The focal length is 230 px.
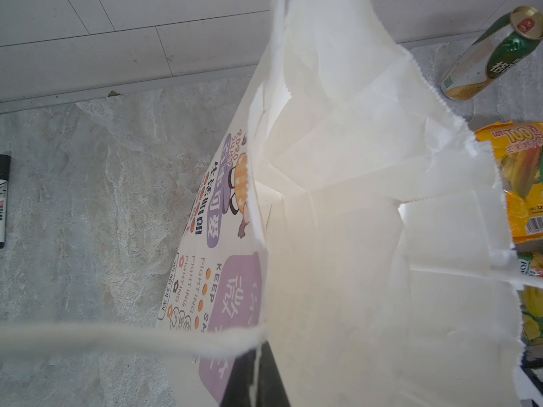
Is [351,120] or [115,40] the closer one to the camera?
[351,120]

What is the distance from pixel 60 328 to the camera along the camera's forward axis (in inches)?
11.39

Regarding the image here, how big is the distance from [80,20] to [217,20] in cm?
20.6

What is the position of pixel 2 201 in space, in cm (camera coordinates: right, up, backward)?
(-40.8, 0.4, -31.1)

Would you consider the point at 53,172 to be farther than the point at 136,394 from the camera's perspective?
Yes

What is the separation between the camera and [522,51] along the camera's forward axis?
1.243ft

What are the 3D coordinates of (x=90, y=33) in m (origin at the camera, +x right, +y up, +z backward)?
(-0.290, 0.255, -0.351)

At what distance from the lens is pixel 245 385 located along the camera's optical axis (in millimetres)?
63

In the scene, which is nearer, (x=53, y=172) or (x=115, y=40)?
(x=53, y=172)

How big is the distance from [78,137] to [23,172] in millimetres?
96

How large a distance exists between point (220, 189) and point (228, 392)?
7.9cm

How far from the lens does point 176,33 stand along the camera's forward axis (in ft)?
1.260

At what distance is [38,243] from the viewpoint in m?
0.310

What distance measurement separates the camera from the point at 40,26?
326 millimetres

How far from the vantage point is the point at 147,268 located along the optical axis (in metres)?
0.323

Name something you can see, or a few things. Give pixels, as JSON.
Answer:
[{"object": "paper bag", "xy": [359, 211]}]

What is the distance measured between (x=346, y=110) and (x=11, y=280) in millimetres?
473

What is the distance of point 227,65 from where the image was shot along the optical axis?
0.434m
